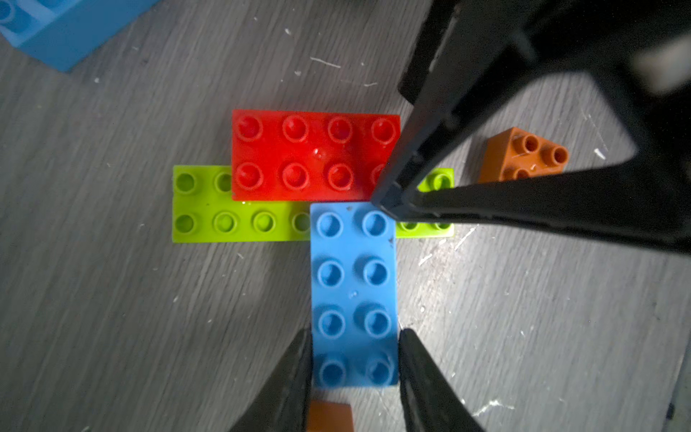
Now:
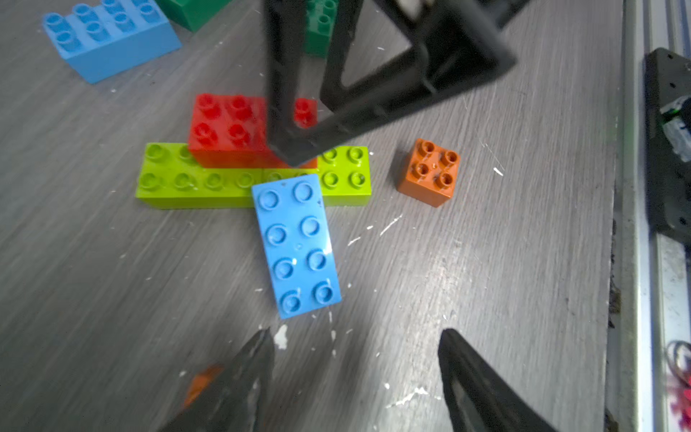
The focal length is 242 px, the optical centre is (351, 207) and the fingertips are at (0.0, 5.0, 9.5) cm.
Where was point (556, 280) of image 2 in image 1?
[647, 284]
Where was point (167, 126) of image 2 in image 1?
[182, 127]
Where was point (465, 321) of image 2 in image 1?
[544, 336]
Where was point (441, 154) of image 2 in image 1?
[545, 152]
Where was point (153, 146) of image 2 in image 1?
[181, 175]
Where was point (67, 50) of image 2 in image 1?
[14, 31]
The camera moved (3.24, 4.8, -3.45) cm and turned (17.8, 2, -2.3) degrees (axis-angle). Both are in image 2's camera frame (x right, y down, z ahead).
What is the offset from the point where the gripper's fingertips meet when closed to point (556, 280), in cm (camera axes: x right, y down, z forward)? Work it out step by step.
In image 1: (647, 284)
Lens distortion: small
Without the rotation = (647, 284) rotated by (-17.8, -2, 2.3) degrees = (670, 387)
Parallax in x = 670 - 556 = 114 px
Pixels from centre = 670 - 351 = 319 px
Depth = (focal length * move right - pixels from centre * move ahead) / parallax = (242 * 3.24 - 319 * (-3.45)) / 114 = (784.08 - (-1100.55)) / 114 = 1884.63 / 114 = 16.5 cm
Right of the camera ~ 14.0 cm
Down from the camera ~ 4.7 cm
Offset = (right, down, depth) - fingertips = (14.0, 4.7, 16.5) - (0.0, 5.0, 9.5) = (14.0, -0.3, 7.0) cm
Would the fingertips close on that exact spot? no
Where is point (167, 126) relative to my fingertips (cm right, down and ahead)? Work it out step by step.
In image 1: (182, 127)
Lens distortion: small
Without the rotation = (182, 127) rotated by (-17.8, -2, 2.3) degrees = (181, 197)
Parallax in y = 197 - 126 = 71 px
Pixels from centre = 197 - 207 = -10 px
Depth = (focal length * move down - pixels from centre * move ahead) / parallax = (242 * 4.8 - (-10) * (-3.45)) / 71 = (1161.6 - 34.5) / 71 = 1127.1 / 71 = 15.9 cm
Right of the camera ~ -12.2 cm
Down from the camera ~ -5.0 cm
Offset = (right, down, depth) - fingertips = (-12.2, -5.0, 15.9) - (0.0, 5.0, 9.5) = (-12.2, -10.0, 6.4) cm
Would the fingertips close on that exact spot? no
